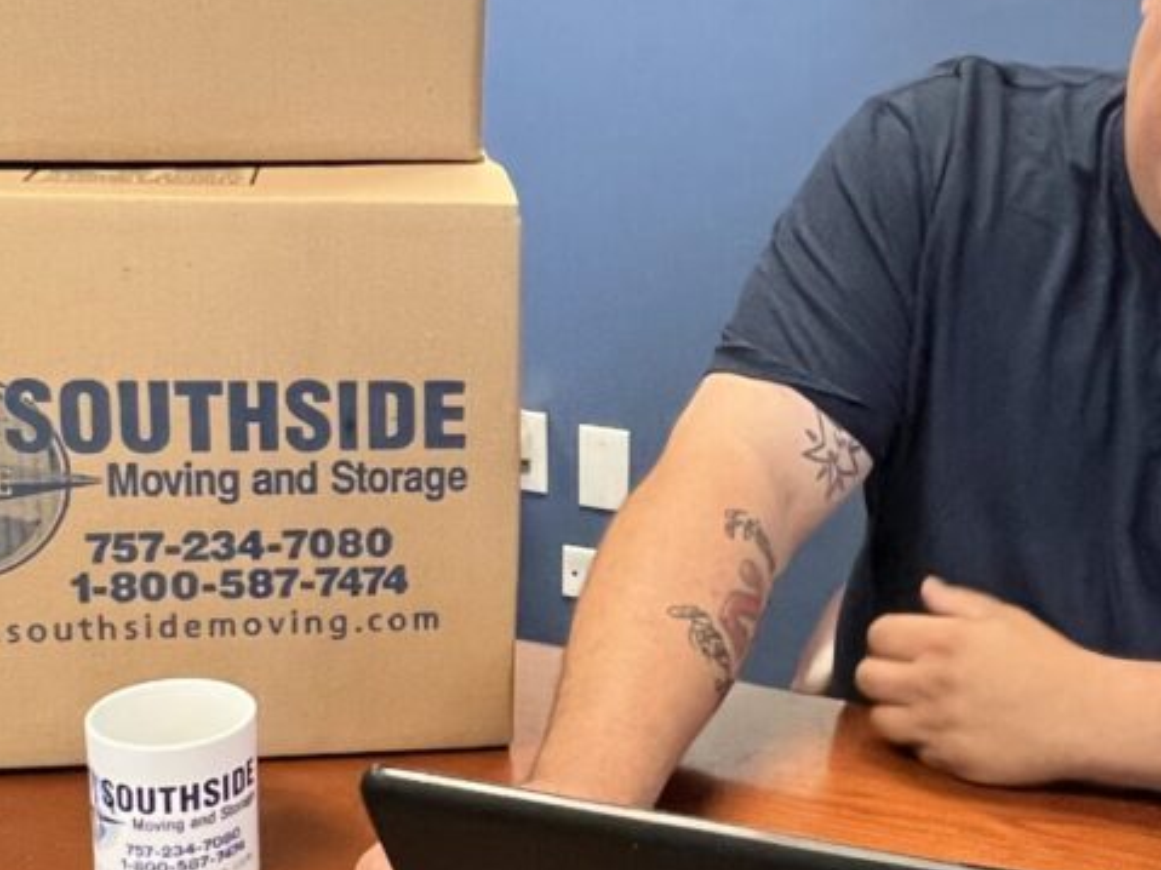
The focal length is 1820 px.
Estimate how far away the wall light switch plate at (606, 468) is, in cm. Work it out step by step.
Endpoints: (604, 426), (603, 511)
True size ~ 11.5 cm
Size in pixels = sqrt((604 - 603)**2 + (511 - 426)**2) = 85 px
Depth = focal length * true size / size in pixels = 1820 * 11.5 / 85 = 246.2 cm
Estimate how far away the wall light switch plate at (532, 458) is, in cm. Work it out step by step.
Endpoints: (533, 410), (535, 494)
True size ~ 11.6 cm
Size in pixels = sqrt((535 - 533)**2 + (494 - 410)**2) = 84 px
Depth = focal length * true size / size in pixels = 1820 * 11.6 / 84 = 251.3 cm
